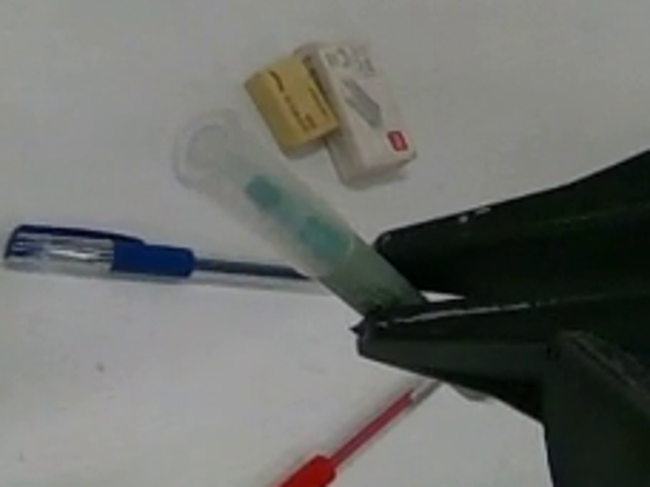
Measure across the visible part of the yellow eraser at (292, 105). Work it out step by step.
Actual size ≈ 3.3 cm
Edge pixels: (268, 65), (314, 141)
Size in the image = sqrt((314 - 268)^2 + (141 - 65)^2) = 89 px
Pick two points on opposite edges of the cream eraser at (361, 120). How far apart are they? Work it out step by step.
Actual size ≈ 5.4 cm
Edge pixels: (336, 42), (379, 172)
Size in the image = sqrt((379 - 336)^2 + (172 - 42)^2) = 137 px
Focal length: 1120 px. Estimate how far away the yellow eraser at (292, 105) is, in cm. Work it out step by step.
Depth = focal length * actual size / size in the image = 1120 * 3.3 / 89 = 41.5 cm
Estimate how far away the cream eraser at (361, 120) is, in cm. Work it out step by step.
Depth = focal length * actual size / size in the image = 1120 * 5.4 / 137 = 44.1 cm
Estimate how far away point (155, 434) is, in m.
0.353
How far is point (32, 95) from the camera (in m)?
0.373
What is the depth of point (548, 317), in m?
0.188
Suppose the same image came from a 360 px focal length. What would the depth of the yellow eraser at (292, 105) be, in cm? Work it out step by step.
Depth = focal length * actual size / size in the image = 360 * 3.3 / 89 = 13.3 cm
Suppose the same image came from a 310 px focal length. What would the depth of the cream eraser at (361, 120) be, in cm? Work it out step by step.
Depth = focal length * actual size / size in the image = 310 * 5.4 / 137 = 12.2 cm
